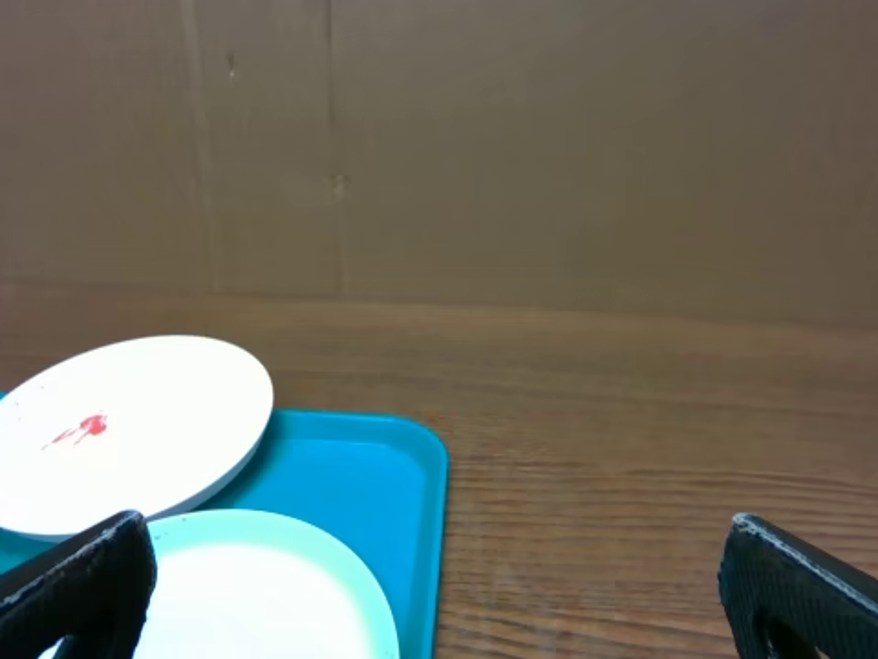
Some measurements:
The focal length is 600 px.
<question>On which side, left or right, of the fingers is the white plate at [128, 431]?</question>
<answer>left</answer>
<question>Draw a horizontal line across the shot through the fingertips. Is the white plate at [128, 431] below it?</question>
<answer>no</answer>
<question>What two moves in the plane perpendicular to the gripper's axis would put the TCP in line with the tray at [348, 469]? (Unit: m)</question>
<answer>0.057 meters to the left, then 0.174 meters down</answer>
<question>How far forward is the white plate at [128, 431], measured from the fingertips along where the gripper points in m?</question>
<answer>roughly 0.266 meters</answer>
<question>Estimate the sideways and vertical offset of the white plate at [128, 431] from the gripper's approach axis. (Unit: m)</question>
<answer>0.211 meters to the left, then 0.162 meters down</answer>
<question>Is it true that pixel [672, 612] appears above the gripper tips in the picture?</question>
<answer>no</answer>
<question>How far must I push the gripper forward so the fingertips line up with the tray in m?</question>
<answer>roughly 0.241 meters</answer>
